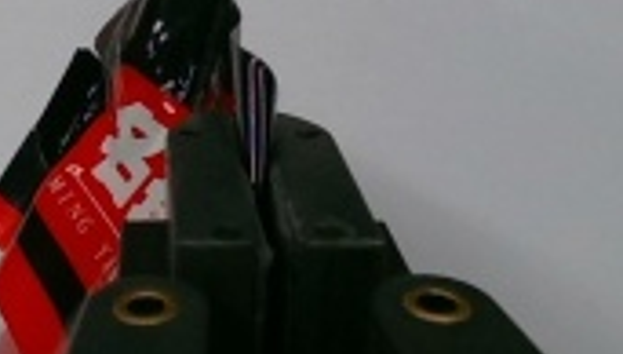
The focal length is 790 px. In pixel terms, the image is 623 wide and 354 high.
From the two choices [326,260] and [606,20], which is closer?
[326,260]

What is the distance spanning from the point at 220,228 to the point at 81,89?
2.14 inches

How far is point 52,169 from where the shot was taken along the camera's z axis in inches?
4.51

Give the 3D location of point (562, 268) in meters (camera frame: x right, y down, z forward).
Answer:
(0.057, 0.021, 0.198)

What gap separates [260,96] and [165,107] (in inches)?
0.55

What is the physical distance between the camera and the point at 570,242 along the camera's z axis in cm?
20.1

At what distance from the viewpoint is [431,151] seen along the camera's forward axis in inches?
8.51

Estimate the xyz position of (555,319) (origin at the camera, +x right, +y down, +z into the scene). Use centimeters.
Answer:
(5.3, 3.1, 19.0)

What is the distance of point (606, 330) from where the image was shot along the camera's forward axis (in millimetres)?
189

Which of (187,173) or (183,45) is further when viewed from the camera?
(183,45)

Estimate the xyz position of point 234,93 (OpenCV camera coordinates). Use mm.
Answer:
(-11, -12, 114)

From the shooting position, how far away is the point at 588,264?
19.8cm

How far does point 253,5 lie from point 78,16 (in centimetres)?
5.6

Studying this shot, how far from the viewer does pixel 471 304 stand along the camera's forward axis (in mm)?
74

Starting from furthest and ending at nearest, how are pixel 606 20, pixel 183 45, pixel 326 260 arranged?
1. pixel 606 20
2. pixel 183 45
3. pixel 326 260

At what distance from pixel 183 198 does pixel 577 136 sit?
0.159m

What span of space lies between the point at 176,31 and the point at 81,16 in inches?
5.62

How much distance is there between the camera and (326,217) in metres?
0.084

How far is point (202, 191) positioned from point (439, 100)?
150 mm

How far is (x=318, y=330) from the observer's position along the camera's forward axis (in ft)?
0.266

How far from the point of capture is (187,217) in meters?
0.081

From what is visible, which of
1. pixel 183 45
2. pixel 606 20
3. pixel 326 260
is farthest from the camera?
pixel 606 20
